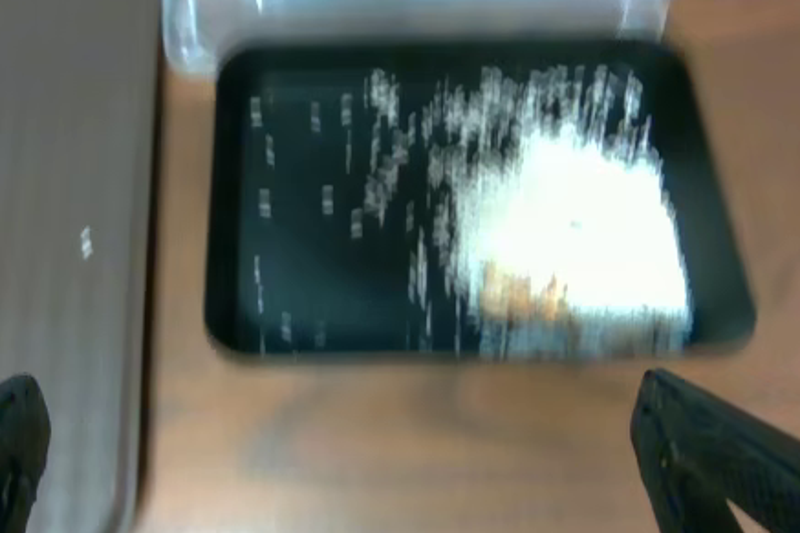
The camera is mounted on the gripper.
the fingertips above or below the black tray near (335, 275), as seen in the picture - below
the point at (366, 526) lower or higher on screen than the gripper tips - lower
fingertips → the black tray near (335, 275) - 242 mm
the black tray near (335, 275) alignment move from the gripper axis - 3 mm to the right / 103 mm down
